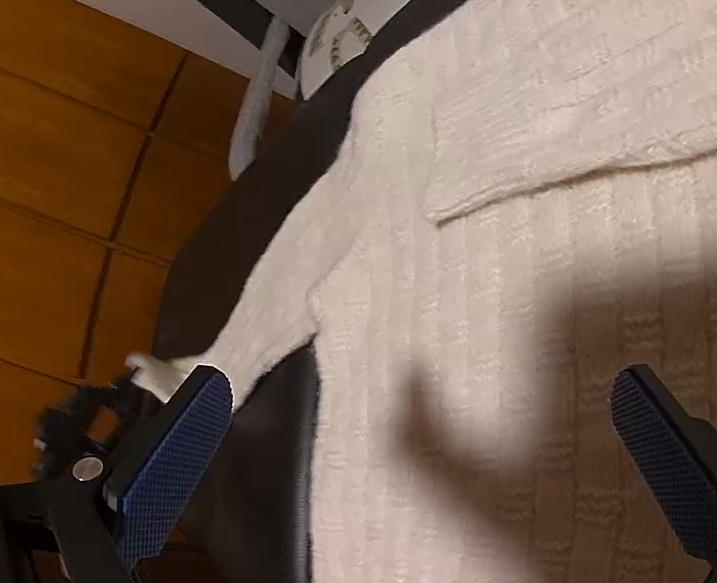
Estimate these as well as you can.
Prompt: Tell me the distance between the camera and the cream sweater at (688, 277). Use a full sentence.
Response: From the look of it, the cream sweater at (688, 277) is 12.1 cm from the camera.

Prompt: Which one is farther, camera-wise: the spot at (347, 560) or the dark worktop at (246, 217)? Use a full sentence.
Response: Seen from the camera, of the spot at (347, 560) and the dark worktop at (246, 217) the further one is the dark worktop at (246, 217).

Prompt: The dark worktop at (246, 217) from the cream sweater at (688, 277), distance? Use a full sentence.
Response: The dark worktop at (246, 217) and the cream sweater at (688, 277) are 56.4 cm apart.

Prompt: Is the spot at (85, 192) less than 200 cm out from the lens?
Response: Yep

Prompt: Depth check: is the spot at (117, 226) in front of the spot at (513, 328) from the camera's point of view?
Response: Nope

